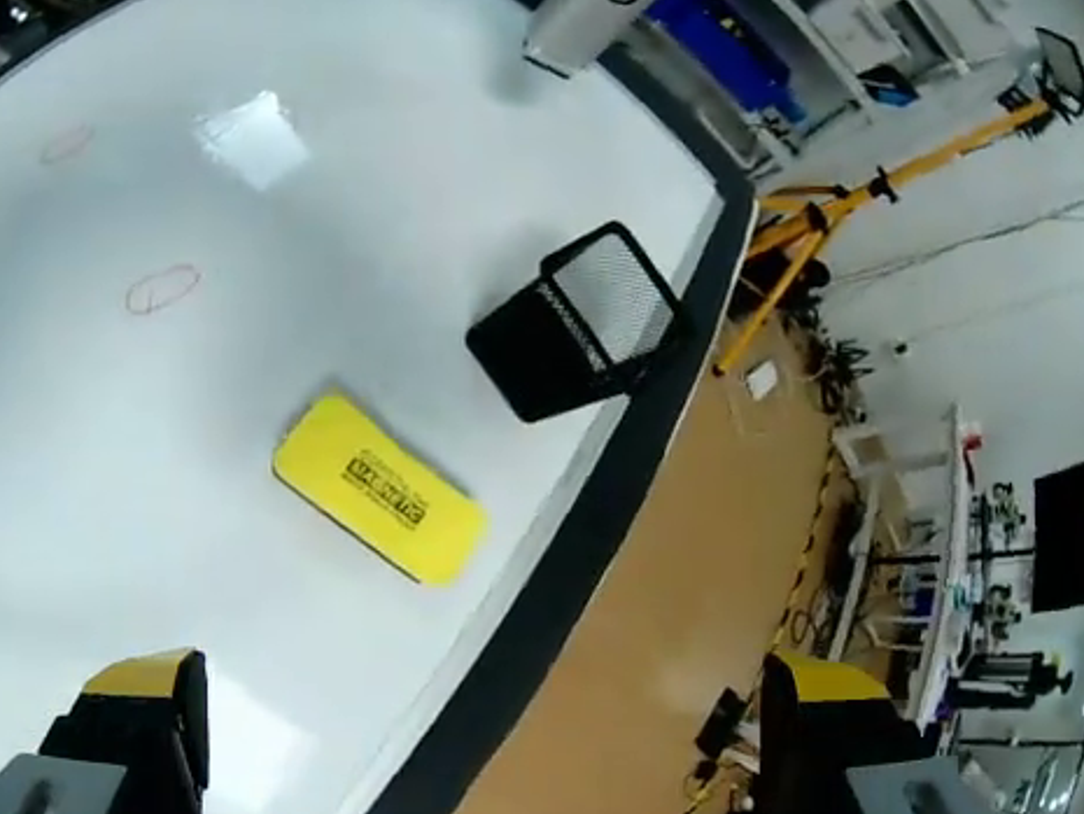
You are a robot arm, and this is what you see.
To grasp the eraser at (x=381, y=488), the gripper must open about 0.051 m.
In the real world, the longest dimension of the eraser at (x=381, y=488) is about 0.113 m.
